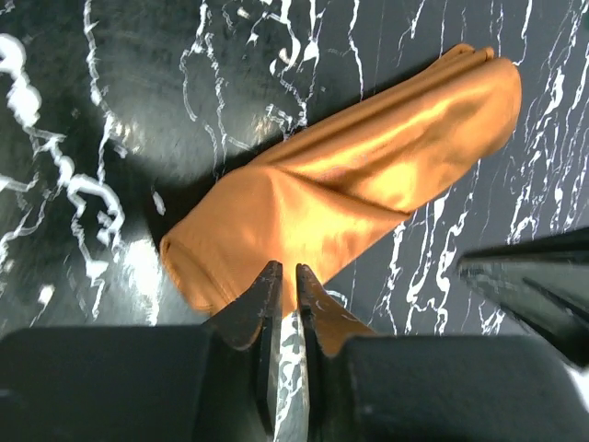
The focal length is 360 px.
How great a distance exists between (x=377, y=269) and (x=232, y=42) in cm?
18.6

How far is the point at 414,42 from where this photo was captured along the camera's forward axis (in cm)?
22.2

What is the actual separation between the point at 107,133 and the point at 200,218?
5.1cm

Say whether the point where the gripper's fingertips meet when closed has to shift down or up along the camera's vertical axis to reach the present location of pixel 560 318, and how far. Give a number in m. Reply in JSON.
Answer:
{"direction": "down", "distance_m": 0.031}

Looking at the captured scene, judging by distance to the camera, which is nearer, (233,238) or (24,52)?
(24,52)

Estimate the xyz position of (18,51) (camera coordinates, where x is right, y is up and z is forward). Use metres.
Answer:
(-0.095, 0.059, 0.121)

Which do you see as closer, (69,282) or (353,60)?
(69,282)

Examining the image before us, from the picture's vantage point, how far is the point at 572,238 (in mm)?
192

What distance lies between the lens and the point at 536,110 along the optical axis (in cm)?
33.6

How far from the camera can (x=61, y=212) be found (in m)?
0.143

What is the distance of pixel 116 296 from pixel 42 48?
0.342ft

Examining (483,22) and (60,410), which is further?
(483,22)

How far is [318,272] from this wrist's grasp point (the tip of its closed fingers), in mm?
57

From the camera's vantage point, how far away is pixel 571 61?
0.344 metres

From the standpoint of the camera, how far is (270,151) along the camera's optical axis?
0.182 meters

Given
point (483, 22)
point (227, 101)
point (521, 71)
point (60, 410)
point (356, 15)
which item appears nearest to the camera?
point (60, 410)

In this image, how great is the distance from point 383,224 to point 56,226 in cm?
17.1

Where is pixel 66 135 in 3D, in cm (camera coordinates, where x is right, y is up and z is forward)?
(-8.8, 3.4, 13.6)

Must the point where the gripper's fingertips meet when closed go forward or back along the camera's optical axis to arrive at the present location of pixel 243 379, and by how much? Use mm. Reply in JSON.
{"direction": "back", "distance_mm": 94}

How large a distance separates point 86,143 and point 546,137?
413 mm

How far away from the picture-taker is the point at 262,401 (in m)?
0.084

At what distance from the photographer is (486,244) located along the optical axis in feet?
1.192

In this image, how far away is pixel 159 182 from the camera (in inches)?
6.37

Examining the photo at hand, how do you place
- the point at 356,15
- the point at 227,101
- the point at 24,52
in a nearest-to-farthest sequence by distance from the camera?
the point at 24,52, the point at 227,101, the point at 356,15

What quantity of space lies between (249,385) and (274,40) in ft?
0.522

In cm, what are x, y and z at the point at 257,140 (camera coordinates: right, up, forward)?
(-2.0, 4.3, 18.2)

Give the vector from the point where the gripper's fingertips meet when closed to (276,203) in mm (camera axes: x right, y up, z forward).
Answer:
(-7, 29, 22)
